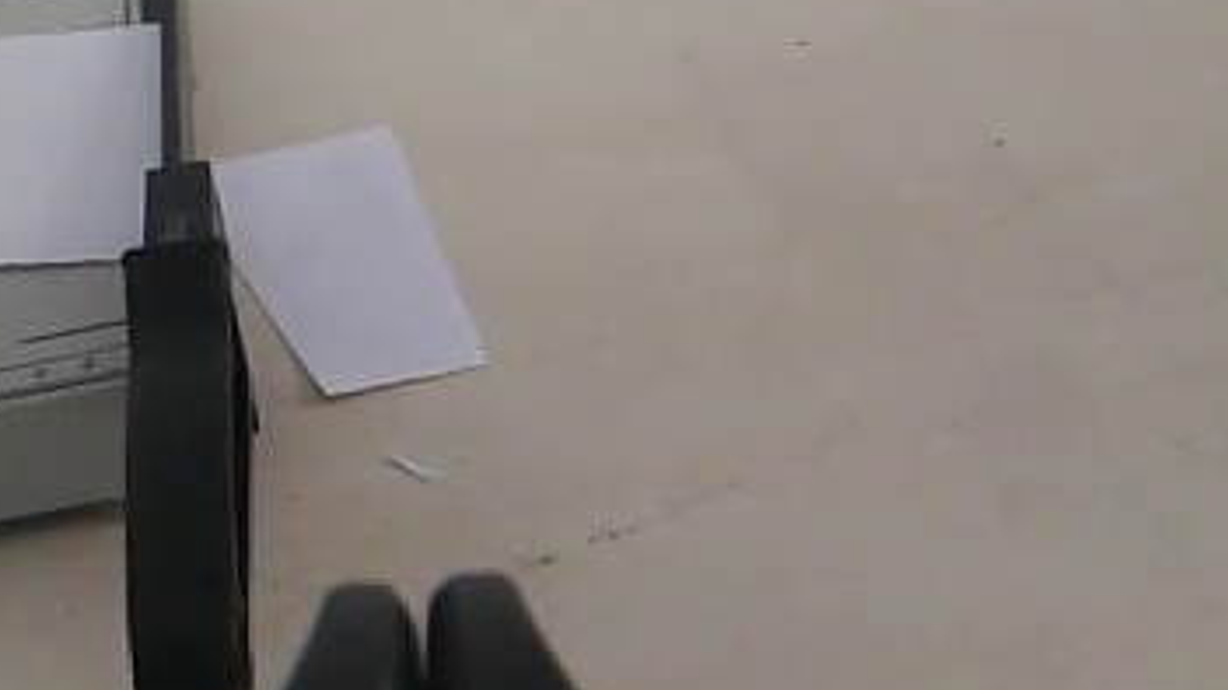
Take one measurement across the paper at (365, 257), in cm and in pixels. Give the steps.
Actual span ≈ 4.7 cm
Edges: (263, 300), (431, 230)
Span in pixels = √((431 - 263)² + (300 - 230)²) = 182 px
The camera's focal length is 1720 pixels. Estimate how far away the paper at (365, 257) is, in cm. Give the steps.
Depth = focal length × actual span / span in pixels = 1720 × 4.7 / 182 = 44.4 cm
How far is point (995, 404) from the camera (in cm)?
36.3
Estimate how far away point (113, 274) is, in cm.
38.1
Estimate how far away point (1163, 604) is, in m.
0.318
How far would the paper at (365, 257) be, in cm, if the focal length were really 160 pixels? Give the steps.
Depth = focal length × actual span / span in pixels = 160 × 4.7 / 182 = 4.1 cm
